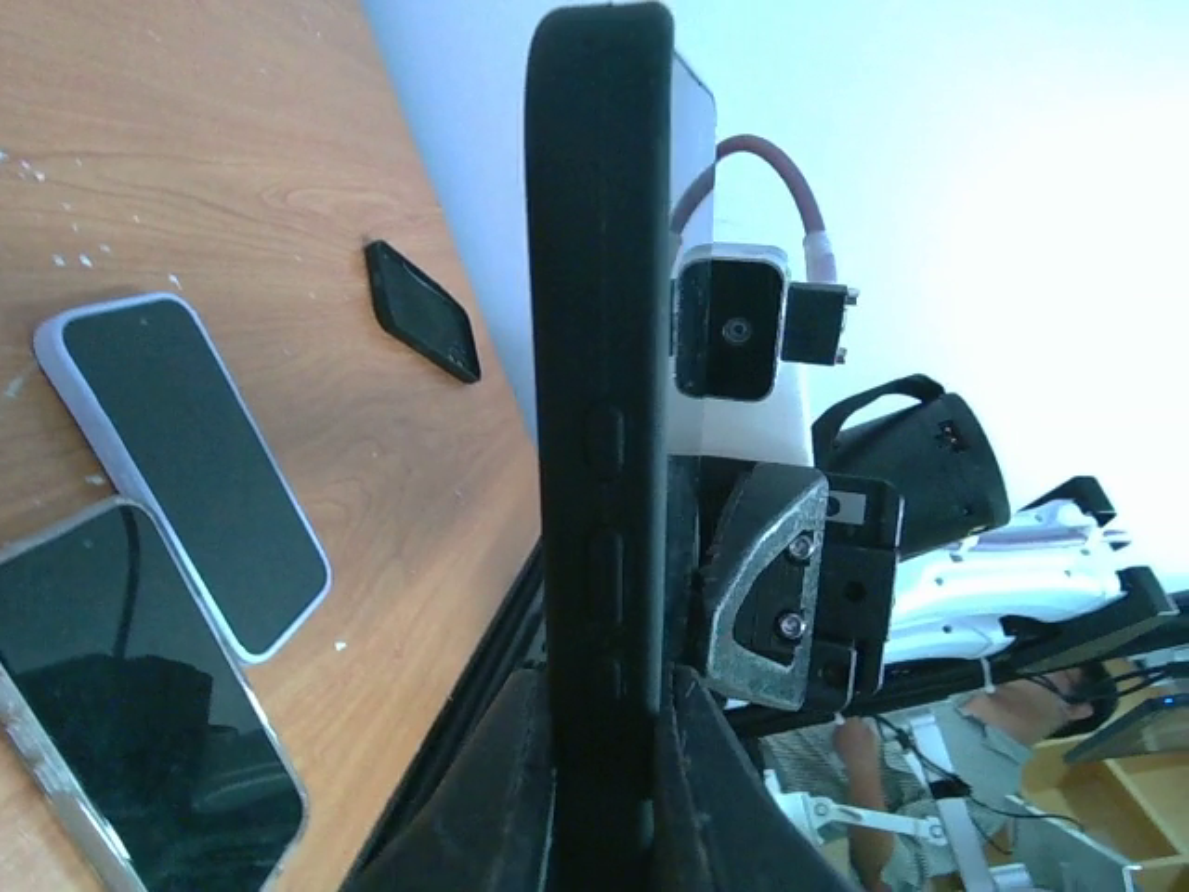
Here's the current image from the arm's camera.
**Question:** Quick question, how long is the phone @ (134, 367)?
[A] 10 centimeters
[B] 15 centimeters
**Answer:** B

